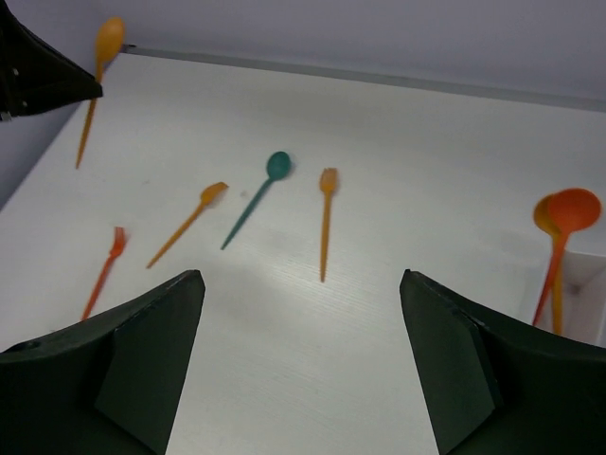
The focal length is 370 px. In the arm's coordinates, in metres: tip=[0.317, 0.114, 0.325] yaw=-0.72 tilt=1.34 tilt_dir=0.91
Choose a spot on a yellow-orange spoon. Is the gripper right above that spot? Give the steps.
Yellow-orange spoon: at (110, 35)
Spot straight below the gripper: (367, 370)
Gap right in the picture ≈ -0.193 m
Gap up in the picture ≈ 0.266 m
Picture right, in the arm's axes = (cos(yaw), sin(yaw)) = (cos(-0.72), sin(-0.72)) = (0.752, -0.659)
Picture up, in the arm's axes = (-sin(yaw), cos(yaw)) = (0.659, 0.752)
Move = gap right × picture right + gap up × picture up = -0.193 × (0.752, -0.659) + 0.266 × (0.659, 0.752) = (0.030, 0.327) m
Goal = tip + move = (0.317, 0.114) + (0.030, 0.327) = (0.347, 0.441) m
Distance to move = √(0.030² + 0.327²) = 0.328 m
Lined up (within 0.02 m)? 0.328 ≥ 0.02, so no
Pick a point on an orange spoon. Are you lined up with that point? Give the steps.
Orange spoon: at (575, 208)
Spot straight below the gripper: (367, 370)
Gap right in the picture ≈ 0.211 m
Gap up in the picture ≈ 0.124 m
Picture right, in the arm's axes = (cos(yaw), sin(yaw)) = (cos(-0.72), sin(-0.72)) = (0.752, -0.659)
Picture up, in the arm's axes = (-sin(yaw), cos(yaw)) = (0.659, 0.752)
Move = gap right × picture right + gap up × picture up = 0.211 × (0.752, -0.659) + 0.124 × (0.659, 0.752) = (0.240, -0.046) m
Goal = tip + move = (0.317, 0.114) + (0.240, -0.046) = (0.557, 0.068) m
Distance to move = √(0.240² + (-0.046)²) = 0.244 m
Lined up (within 0.02 m)? 0.244 ≥ 0.02, so no
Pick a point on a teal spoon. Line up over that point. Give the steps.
Teal spoon: at (278, 165)
Spot straight below the gripper: (367, 370)
Gap right in the picture ≈ -0.110 m
Gap up in the picture ≈ 0.295 m
Picture right, in the arm's axes = (cos(yaw), sin(yaw)) = (cos(-0.72), sin(-0.72)) = (0.752, -0.659)
Picture up, in the arm's axes = (-sin(yaw), cos(yaw)) = (0.659, 0.752)
Move = gap right × picture right + gap up × picture up = -0.110 × (0.752, -0.659) + 0.295 × (0.659, 0.752) = (0.112, 0.294) m
Goal = tip + move = (0.317, 0.114) + (0.112, 0.294) = (0.429, 0.408) m
Distance to move = √(0.112² + 0.294²) = 0.315 m
Already lined up (within 0.02 m)? 0.315 ≥ 0.02, so no
